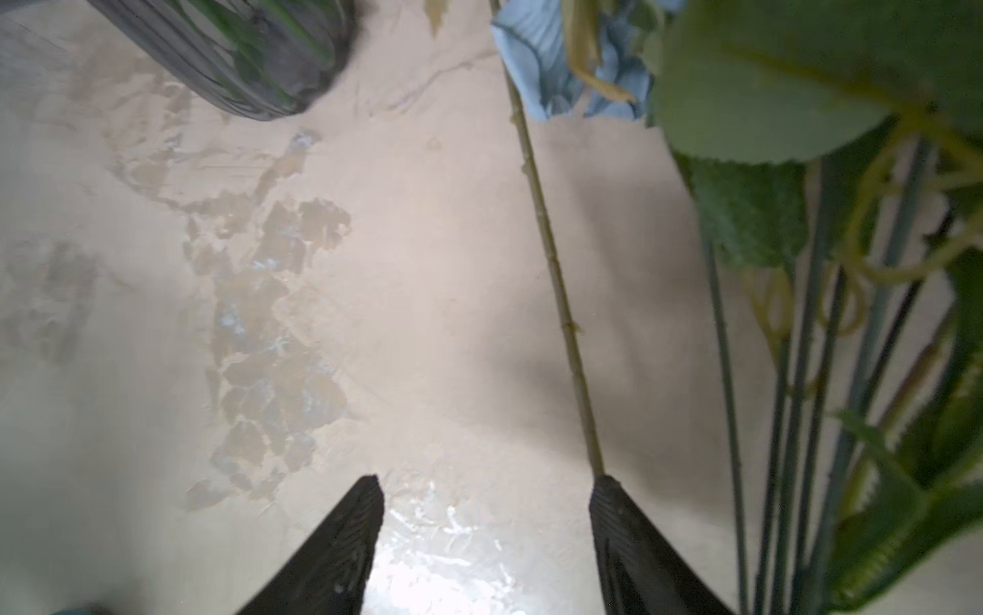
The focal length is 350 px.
From the jaws, how far left or right is the thin green stem @ (732, 413)?
8.3 cm to the right, more or less.
How much approach distance remains between the fingertips and the thin green stem @ (732, 413)?
Looks like 2.7 cm.
How far vertically does the thin green stem @ (732, 413) sit from the gripper's forward line, in the gripper's own frame?
Moving 0.5 cm up aligns it.
